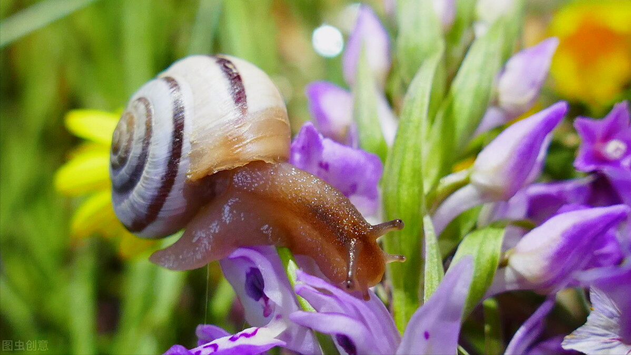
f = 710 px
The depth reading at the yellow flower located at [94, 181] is 8.0 centimetres.
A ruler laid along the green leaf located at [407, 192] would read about 2.2 centimetres.
